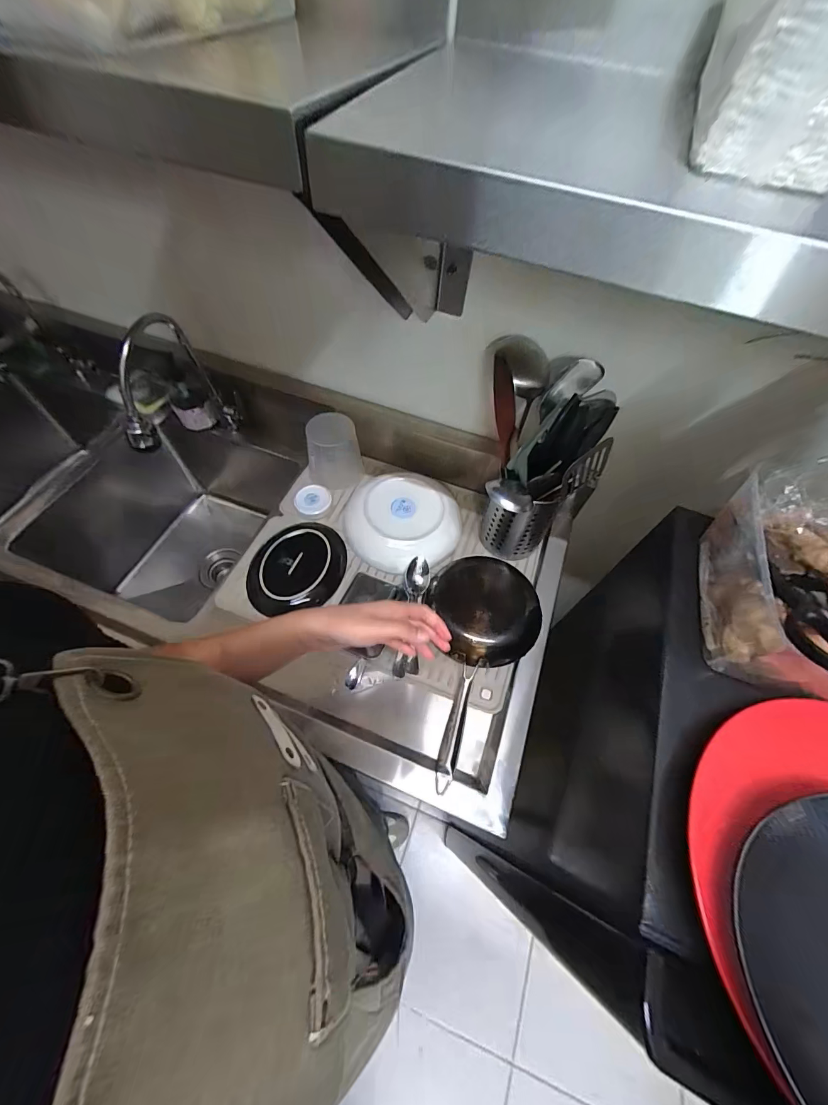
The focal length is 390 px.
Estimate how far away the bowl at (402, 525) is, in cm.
75.0
